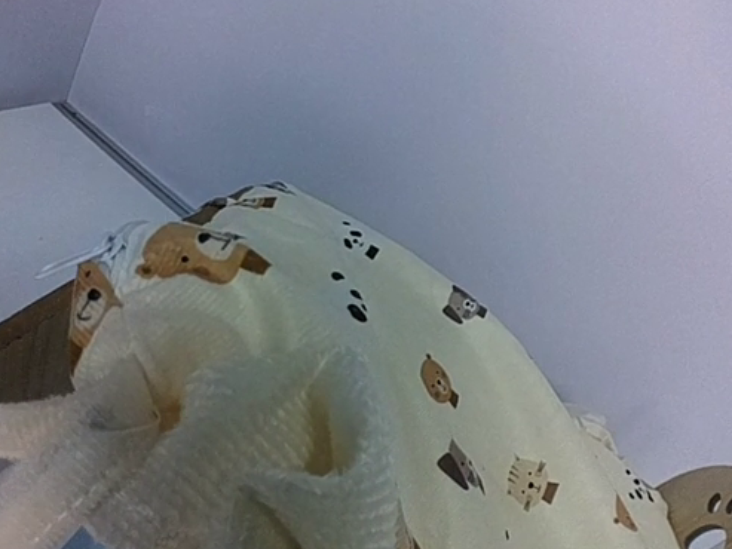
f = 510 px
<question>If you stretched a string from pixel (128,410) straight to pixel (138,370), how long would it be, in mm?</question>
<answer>8 millimetres</answer>
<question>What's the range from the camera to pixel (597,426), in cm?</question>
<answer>39.6 centimetres</answer>
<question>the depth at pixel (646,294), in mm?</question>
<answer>484 millimetres</answer>
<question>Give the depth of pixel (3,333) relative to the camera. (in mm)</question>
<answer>191 millimetres</answer>
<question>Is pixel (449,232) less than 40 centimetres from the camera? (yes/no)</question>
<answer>No</answer>
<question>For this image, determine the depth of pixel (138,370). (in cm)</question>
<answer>7.7 centimetres</answer>
